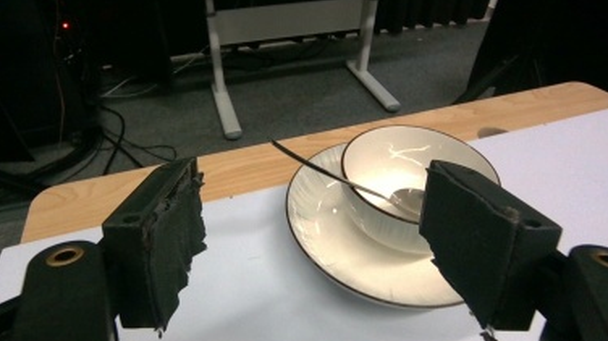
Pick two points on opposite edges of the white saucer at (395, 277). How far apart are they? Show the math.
Physical span ~ 13.8 cm
Opposite edges: (288, 192), (429, 308)
Span in pixels = sqrt((429 - 288)**2 + (308 - 192)**2) = 183 px
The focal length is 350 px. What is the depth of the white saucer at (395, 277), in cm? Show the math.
Distance from the camera = focal length * physical span / span in pixels = 350 * 13.8 / 183 = 26.4 cm
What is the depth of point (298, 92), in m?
1.734
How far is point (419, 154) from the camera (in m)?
0.304
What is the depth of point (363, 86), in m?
1.769
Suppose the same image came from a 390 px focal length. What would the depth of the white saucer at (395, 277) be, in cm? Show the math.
Distance from the camera = focal length * physical span / span in pixels = 390 * 13.8 / 183 = 29.4 cm
